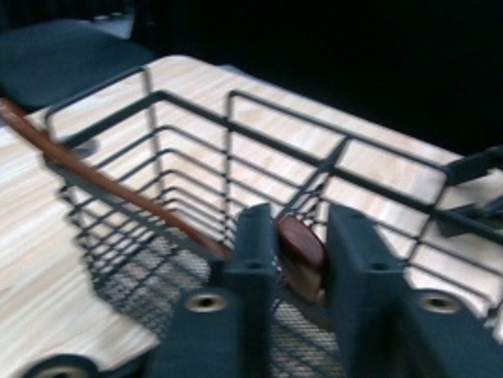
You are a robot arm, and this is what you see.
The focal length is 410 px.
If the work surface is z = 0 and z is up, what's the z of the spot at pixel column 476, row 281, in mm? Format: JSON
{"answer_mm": 0}
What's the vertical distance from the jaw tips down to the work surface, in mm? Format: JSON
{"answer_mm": 159}
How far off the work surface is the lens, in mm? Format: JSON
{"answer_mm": 241}
